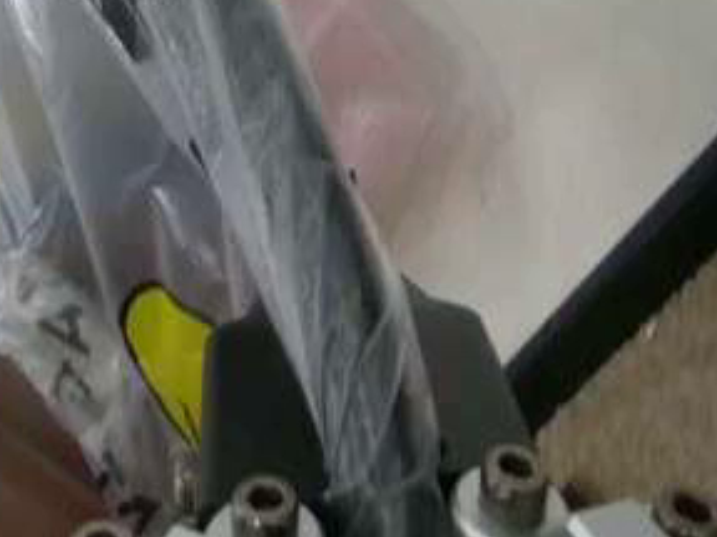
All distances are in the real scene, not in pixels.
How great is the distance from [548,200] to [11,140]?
0.37 meters

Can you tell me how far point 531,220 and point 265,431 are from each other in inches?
15.72

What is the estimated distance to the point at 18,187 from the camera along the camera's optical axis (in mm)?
159

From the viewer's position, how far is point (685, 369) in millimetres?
509

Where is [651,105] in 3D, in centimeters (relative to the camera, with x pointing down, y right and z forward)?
(-6.5, 15.4, 46.5)

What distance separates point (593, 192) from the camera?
0.49m

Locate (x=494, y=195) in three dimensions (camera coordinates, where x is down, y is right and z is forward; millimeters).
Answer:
(-31, 74, 472)

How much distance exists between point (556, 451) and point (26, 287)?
0.44m

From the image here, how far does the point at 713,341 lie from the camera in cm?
50.3

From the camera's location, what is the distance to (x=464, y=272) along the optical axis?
0.50 metres

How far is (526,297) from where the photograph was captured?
20.36 inches

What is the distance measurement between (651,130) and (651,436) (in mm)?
139

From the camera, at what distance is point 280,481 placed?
3.69 inches

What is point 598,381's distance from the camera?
55.0 centimetres

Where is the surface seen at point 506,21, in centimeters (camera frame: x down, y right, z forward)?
(-9.2, 7.2, 42.1)

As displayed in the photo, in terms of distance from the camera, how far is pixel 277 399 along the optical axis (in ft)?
0.36

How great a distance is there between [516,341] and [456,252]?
0.253 ft
